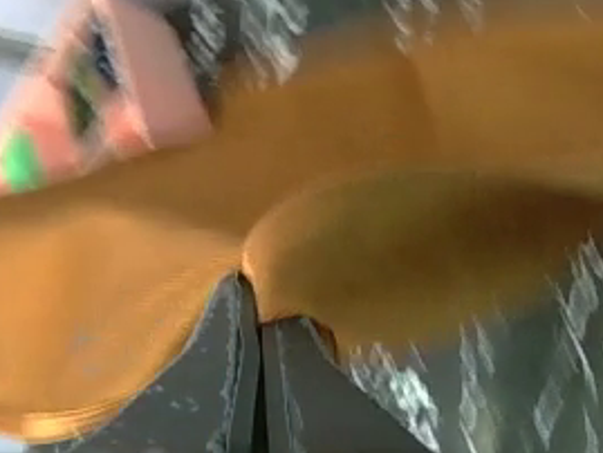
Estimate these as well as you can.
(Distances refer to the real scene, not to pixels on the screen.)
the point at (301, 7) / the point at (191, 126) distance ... 13 cm
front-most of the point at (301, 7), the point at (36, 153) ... The point at (301, 7)
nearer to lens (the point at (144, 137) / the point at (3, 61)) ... The point at (144, 137)
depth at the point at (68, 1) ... 82 cm
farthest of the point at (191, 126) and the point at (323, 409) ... The point at (191, 126)
